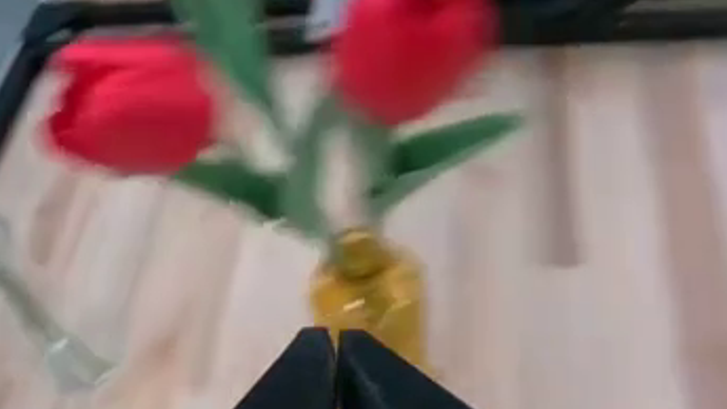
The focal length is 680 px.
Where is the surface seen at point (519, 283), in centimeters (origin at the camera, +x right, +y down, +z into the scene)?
(10.2, 5.3, 47.1)

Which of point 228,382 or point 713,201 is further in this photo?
point 713,201

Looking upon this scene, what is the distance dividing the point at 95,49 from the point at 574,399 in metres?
0.358

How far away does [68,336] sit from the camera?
0.448 metres

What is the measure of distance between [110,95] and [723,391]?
39.7 centimetres

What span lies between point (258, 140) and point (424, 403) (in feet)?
1.668

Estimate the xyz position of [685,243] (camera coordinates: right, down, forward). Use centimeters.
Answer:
(20.9, 2.7, 47.9)

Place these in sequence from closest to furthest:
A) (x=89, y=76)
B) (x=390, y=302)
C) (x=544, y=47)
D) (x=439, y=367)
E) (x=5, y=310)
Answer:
(x=89, y=76)
(x=390, y=302)
(x=439, y=367)
(x=5, y=310)
(x=544, y=47)

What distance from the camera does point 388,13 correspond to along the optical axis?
164 millimetres

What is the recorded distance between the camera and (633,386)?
1.386 ft

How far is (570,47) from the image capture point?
0.601 metres

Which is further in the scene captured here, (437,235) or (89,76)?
(437,235)

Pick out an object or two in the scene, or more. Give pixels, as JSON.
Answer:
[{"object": "clear vase", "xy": [13, 300]}]

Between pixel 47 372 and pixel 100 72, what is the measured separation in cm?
37.2

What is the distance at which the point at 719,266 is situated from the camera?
1.531 feet

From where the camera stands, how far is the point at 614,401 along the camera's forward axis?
41.8 cm

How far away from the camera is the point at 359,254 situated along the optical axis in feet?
1.131

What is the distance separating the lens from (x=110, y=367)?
453mm
